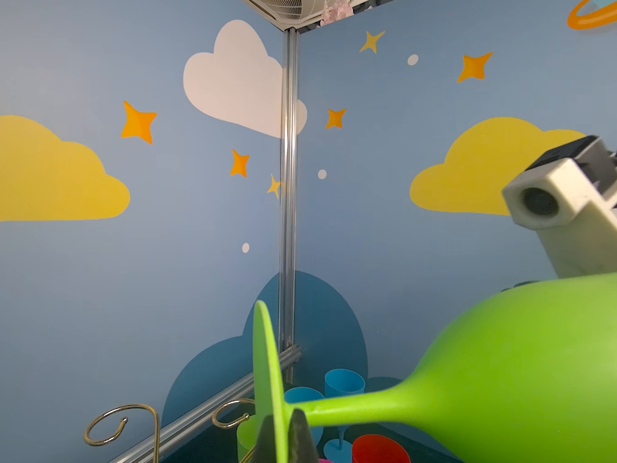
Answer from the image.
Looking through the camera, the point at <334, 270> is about 84.3 cm away.
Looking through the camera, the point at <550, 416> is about 9.1 cm away.
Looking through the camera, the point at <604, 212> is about 18.4 cm away.
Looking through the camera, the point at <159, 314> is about 56.7 cm away.
